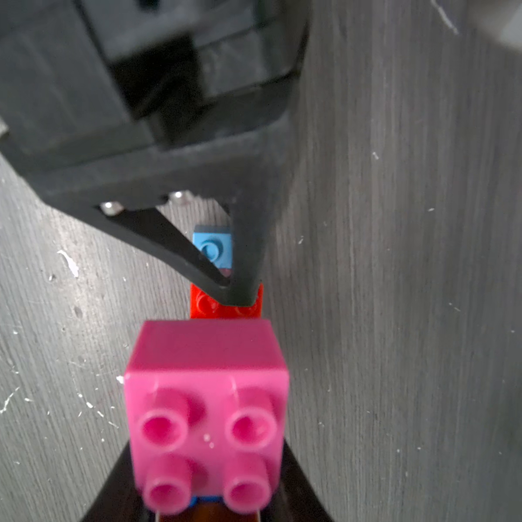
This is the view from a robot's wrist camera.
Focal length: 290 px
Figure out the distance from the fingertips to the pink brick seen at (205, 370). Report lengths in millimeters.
50 millimeters.
